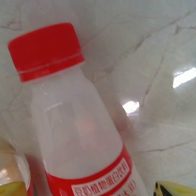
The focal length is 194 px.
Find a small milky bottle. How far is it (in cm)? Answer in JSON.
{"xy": [79, 137], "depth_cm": 8.2}
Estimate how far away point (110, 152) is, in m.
0.09
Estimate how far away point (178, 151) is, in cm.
12.1
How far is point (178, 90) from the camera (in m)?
0.10
